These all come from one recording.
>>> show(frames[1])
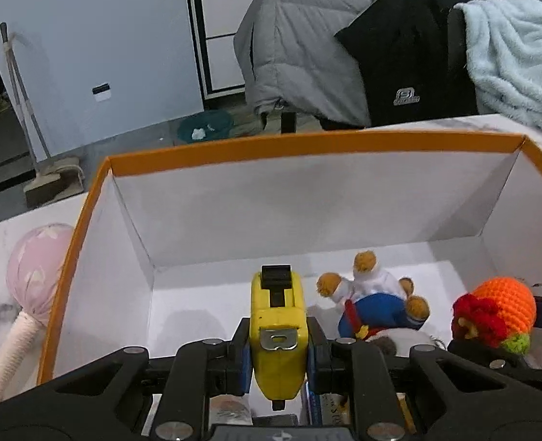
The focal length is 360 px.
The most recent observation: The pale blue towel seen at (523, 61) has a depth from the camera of 43 centimetres.
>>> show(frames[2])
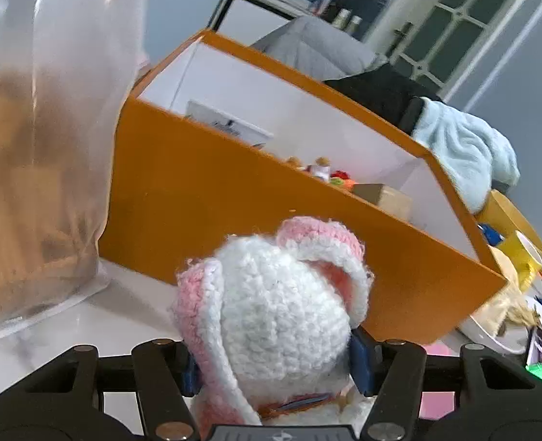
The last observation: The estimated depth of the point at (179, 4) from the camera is 147 centimetres.
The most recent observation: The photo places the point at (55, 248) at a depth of 16 centimetres.
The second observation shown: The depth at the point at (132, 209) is 20 centimetres.
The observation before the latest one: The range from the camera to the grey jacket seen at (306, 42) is 68 centimetres.
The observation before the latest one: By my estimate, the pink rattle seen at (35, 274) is 20 centimetres from the camera.
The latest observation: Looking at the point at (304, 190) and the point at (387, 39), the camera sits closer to the point at (304, 190).
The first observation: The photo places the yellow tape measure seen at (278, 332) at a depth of 11 centimetres.
